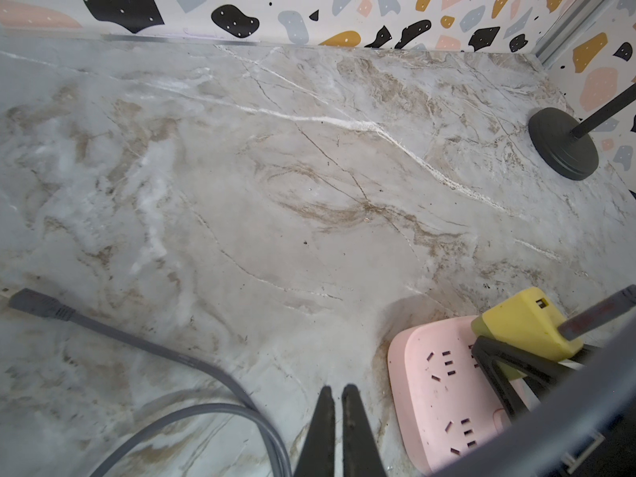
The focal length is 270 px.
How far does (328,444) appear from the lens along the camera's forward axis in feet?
0.219

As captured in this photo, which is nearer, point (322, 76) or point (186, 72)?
point (186, 72)

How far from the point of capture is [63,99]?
0.745 feet

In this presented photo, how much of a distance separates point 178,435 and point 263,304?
0.281 ft

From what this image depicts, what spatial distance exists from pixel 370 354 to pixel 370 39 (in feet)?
1.282

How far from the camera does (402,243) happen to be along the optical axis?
0.824 feet

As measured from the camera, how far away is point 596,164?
1.191 ft

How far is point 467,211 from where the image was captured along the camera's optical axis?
28.9cm

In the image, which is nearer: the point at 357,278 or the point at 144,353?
the point at 144,353

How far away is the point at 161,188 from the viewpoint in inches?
8.57

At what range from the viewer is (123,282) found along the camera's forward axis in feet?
0.611

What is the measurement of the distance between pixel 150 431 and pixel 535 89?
63.6 cm

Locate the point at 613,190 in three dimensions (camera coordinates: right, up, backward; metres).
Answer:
(0.451, 0.069, -0.380)

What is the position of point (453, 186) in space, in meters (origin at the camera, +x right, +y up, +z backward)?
(0.156, 0.055, -0.299)

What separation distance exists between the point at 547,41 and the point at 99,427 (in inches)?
29.92

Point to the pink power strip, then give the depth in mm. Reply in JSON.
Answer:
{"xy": [427, 384], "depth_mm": 174}

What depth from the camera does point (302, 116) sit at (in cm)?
28.2

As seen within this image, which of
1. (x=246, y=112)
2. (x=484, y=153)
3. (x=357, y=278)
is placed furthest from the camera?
(x=484, y=153)
